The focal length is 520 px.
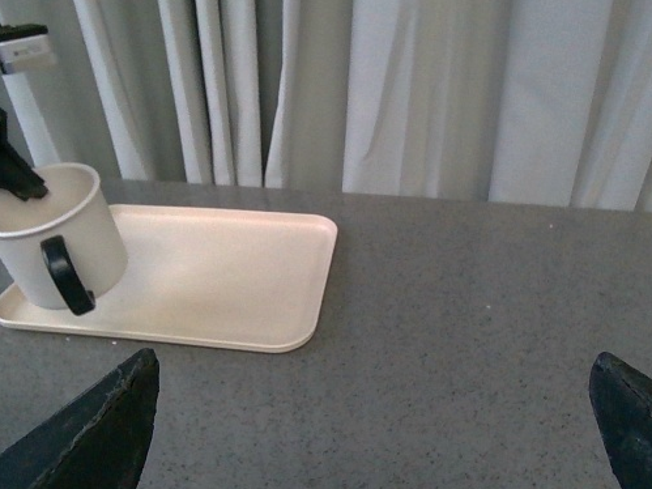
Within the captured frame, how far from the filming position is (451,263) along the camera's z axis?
0.561 metres

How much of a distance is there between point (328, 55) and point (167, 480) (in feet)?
1.596

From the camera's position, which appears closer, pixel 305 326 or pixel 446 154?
pixel 305 326

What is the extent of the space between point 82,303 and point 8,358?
109mm

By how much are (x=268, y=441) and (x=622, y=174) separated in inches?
20.28

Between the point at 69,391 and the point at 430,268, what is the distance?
0.358 metres

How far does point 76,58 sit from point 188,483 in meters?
0.591

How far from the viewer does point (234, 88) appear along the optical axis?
650 millimetres

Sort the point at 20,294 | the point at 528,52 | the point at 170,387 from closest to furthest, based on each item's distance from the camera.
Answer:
1. the point at 170,387
2. the point at 20,294
3. the point at 528,52

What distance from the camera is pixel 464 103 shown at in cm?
62.5

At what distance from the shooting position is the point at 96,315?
49.2 centimetres

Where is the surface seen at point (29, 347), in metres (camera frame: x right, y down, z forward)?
(-0.263, 0.091, 0.461)

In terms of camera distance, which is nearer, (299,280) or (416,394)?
(416,394)

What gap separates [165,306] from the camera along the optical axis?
19.76 inches

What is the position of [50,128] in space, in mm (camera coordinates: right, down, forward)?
(-387, -162, 732)

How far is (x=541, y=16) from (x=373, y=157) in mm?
243

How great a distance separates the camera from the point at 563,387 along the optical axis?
1.340 feet

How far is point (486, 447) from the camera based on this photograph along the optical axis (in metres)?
0.363

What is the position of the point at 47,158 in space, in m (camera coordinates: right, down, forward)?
(-0.410, -0.126, 0.767)

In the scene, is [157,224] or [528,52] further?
[157,224]

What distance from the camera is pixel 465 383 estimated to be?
1.358ft

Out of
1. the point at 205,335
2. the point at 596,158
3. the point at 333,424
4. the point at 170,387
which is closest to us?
the point at 333,424

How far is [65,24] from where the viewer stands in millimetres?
672
